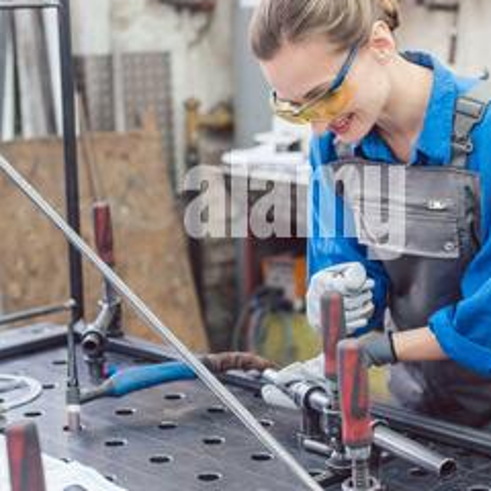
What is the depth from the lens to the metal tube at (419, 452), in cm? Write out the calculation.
Opposite edges: (372, 430), (454, 470)
Physical size across the view ~ 11.8 cm
Size in pixels = sqrt((454 - 372)**2 + (470 - 430)**2) = 91 px
Focal length ~ 1190 px
Distance = focal length * physical size / size in pixels = 1190 * 11.8 / 91 = 154.3 cm
